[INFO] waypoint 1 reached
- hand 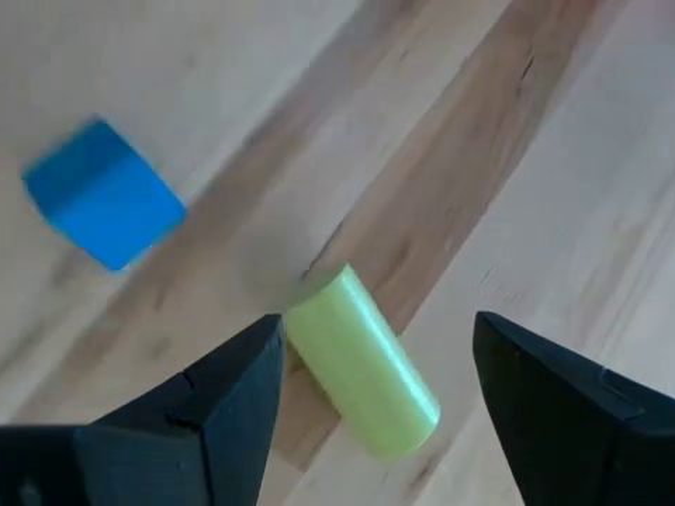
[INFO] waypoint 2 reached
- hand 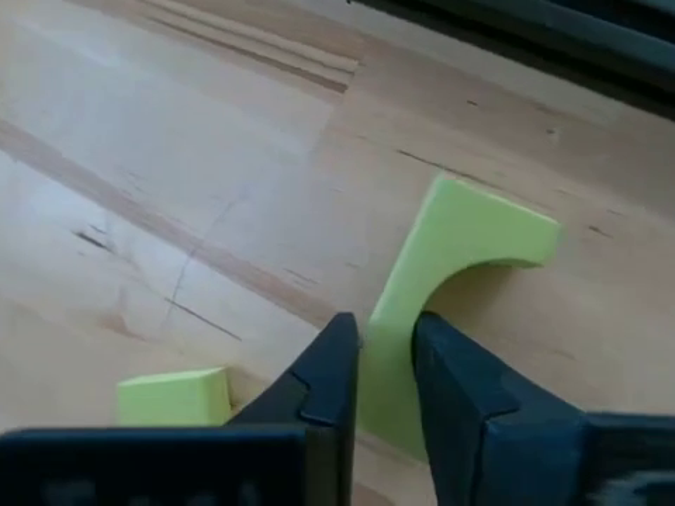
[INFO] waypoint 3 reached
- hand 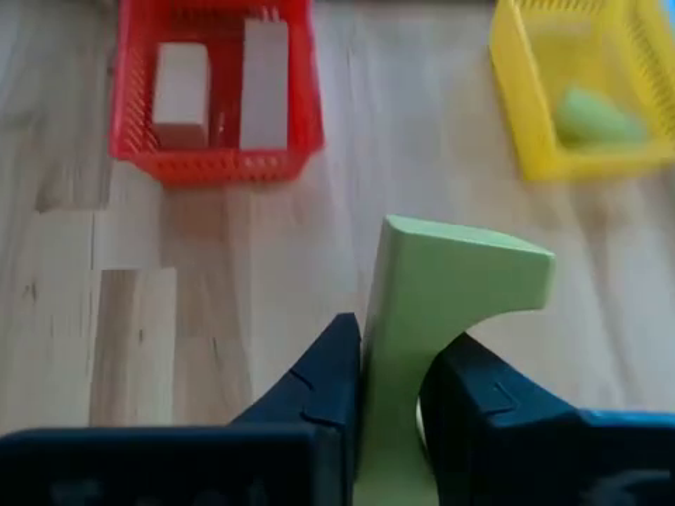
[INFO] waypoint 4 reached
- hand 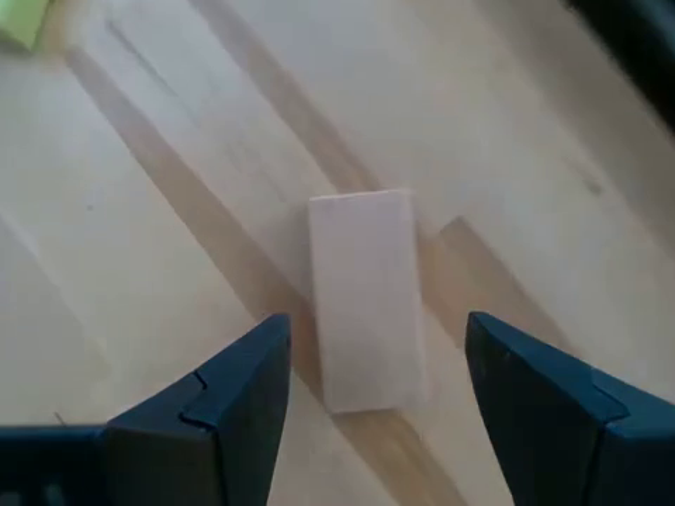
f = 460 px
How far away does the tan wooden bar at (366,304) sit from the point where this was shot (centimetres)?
Roughly 14.0 cm.

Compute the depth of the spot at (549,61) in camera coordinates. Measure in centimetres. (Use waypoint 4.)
Roughly 14.4 cm.

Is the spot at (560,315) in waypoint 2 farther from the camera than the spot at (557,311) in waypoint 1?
No.

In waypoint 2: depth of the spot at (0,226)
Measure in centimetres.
Roughly 14.6 cm.

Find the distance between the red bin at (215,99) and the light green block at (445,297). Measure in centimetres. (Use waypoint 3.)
Roughly 27.6 cm.

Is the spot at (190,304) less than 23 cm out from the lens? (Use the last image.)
Yes.

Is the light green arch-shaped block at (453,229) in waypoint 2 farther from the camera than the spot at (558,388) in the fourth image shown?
Yes.

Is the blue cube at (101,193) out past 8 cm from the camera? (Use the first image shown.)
Yes.

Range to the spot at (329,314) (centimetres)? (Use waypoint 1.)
Roughly 13.9 cm.

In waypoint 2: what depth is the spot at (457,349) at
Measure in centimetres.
Roughly 8.4 cm.

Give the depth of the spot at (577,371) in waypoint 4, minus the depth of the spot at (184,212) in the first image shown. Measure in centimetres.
-7.6 cm.

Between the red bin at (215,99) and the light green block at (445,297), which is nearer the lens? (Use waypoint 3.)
The light green block.

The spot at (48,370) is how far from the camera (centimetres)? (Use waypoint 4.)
Roughly 13.8 cm.

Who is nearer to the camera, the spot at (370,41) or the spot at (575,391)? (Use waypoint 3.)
The spot at (575,391).

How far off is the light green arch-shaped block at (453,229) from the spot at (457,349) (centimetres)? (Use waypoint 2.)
Roughly 2.8 cm.

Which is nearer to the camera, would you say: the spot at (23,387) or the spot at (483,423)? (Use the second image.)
The spot at (483,423).

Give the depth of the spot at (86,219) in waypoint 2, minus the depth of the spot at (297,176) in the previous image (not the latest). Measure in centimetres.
-15.1 cm.

